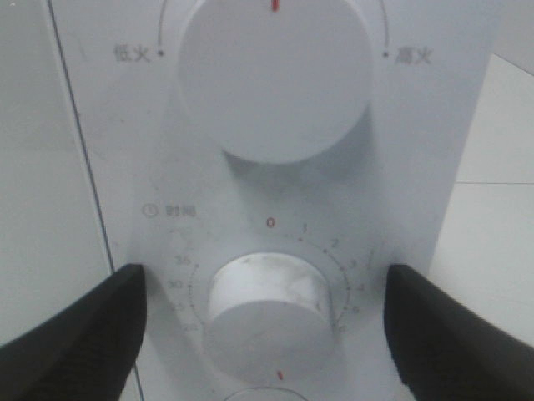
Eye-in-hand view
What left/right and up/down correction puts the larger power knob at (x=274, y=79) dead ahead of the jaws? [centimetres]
right 0.1 centimetres and up 6.3 centimetres
